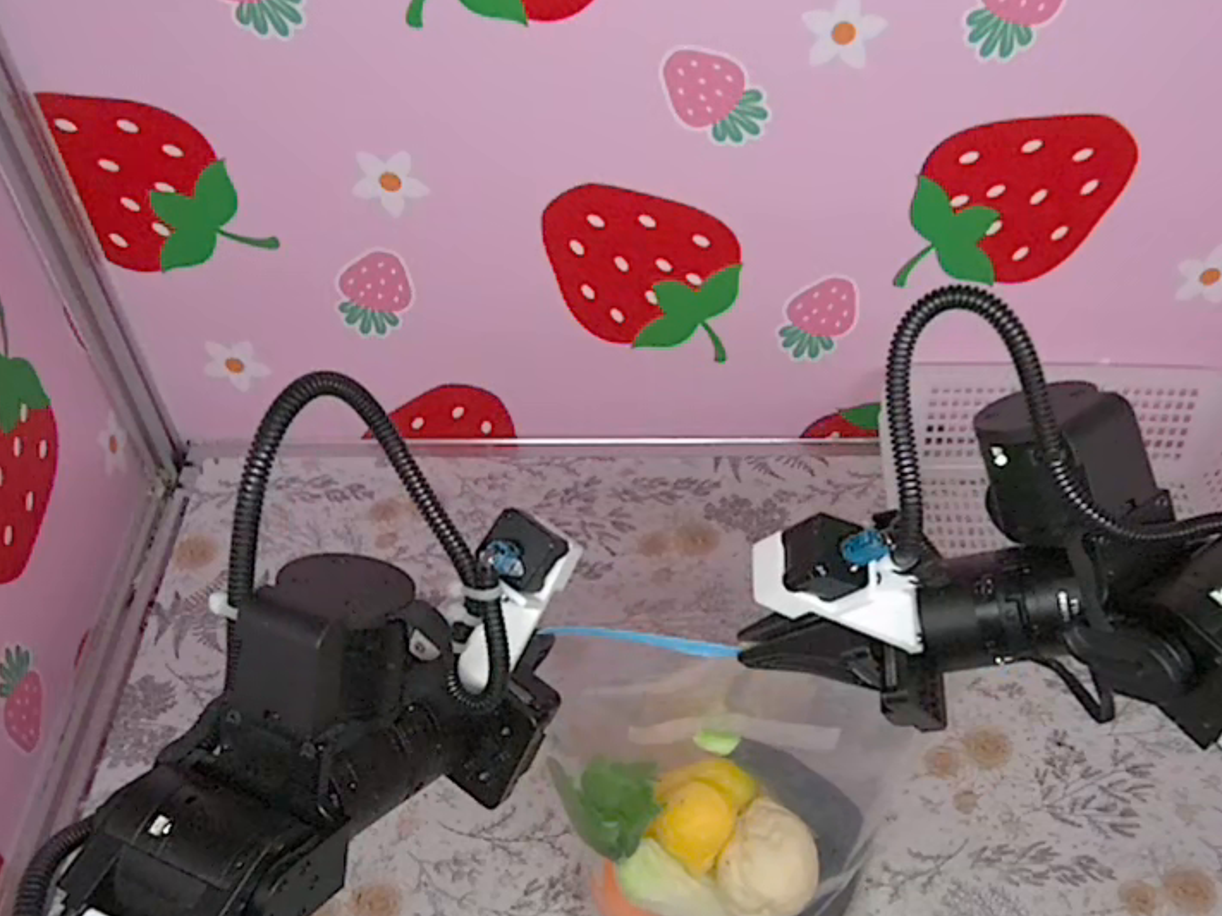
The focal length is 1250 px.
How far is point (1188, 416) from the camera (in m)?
1.182
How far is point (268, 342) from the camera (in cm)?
118.1
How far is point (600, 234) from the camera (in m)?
1.089
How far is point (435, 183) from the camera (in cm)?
106.2
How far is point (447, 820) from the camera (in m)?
0.986
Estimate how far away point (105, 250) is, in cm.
109.7
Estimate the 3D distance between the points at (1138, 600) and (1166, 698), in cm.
4.2
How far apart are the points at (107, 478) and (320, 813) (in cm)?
82.3
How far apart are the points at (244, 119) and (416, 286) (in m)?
0.201
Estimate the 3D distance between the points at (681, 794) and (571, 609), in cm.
32.4
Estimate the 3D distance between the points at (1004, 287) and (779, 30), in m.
0.322
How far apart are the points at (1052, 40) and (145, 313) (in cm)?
82.1
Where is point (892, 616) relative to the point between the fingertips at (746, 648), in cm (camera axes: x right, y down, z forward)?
6.9, -2.0, -6.4
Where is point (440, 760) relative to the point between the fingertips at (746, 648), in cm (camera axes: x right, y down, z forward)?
-14.8, 4.8, -8.4
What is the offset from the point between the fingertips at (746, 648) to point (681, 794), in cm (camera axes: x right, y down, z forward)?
-3.7, 10.8, 15.8
